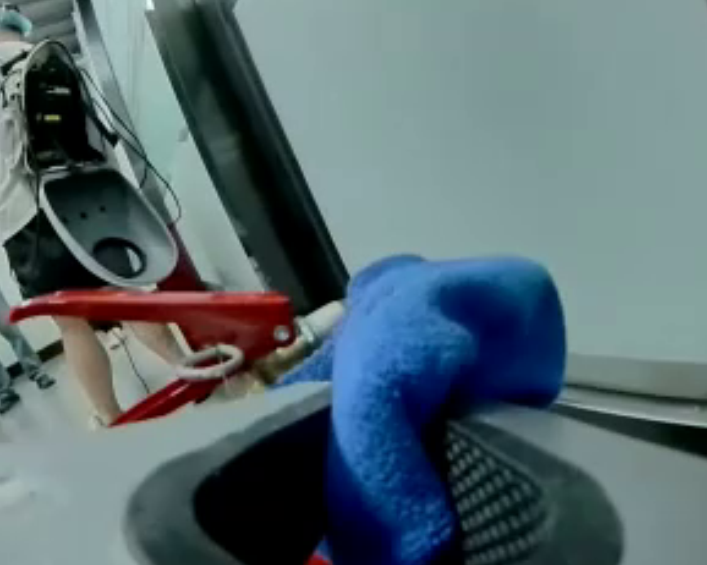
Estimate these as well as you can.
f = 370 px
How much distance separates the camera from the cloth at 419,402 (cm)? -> Close to 8.9 cm.
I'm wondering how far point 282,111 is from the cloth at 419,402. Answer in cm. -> Straight line: 57.4 cm.
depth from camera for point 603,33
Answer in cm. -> Approximately 18.1 cm.
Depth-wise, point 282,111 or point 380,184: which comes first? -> Point 380,184 is in front.
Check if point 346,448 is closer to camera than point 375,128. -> yep
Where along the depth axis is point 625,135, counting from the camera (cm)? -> Roughly 21.3 cm.
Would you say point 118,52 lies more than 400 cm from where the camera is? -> nope
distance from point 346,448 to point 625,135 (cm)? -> Roughly 27.4 cm in a straight line.
